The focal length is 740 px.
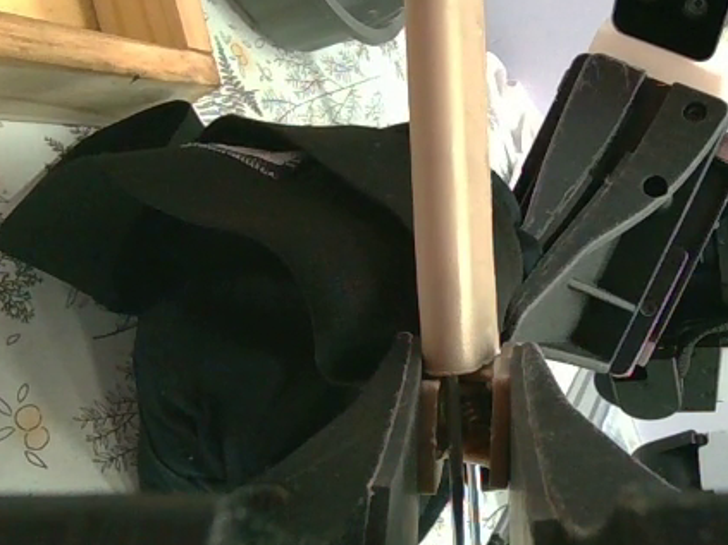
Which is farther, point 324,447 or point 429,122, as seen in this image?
point 429,122

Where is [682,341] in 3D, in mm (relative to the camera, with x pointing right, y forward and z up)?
(153, 339, -33)

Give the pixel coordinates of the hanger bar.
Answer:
(444, 93)

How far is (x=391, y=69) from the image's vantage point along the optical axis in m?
0.585

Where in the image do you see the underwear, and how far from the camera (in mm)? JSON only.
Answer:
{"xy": [246, 231], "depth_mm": 196}

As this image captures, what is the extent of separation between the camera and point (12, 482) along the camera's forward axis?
0.273 m

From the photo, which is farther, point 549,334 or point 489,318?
point 549,334

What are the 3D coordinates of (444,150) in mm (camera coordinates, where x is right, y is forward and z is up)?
(14, 124, 21)

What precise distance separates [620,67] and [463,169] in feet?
0.482

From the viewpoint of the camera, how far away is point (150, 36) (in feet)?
1.079

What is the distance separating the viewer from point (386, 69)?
0.577 m

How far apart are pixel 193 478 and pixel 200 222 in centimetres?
11.6

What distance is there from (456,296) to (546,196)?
0.339ft

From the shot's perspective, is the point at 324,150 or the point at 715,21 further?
the point at 715,21

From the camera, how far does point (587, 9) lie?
735 millimetres

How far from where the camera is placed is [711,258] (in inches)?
12.51

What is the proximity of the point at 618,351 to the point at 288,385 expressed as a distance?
0.361 ft

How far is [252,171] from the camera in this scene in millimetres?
206

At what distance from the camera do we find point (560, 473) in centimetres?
7.8
